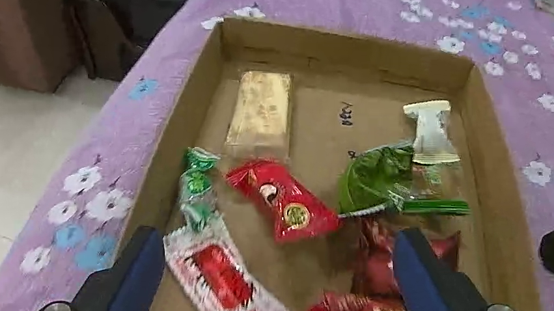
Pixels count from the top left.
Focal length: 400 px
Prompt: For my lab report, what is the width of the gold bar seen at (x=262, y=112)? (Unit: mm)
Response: 37 millimeters.

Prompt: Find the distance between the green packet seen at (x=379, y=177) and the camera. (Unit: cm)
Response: 21.3 centimeters.

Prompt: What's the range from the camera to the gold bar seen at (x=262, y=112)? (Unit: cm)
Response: 25.7 centimeters.

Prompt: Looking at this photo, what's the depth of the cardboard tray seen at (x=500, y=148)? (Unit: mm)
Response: 231 millimeters.

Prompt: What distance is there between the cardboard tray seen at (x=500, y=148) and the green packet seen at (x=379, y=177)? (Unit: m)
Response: 0.091 meters.

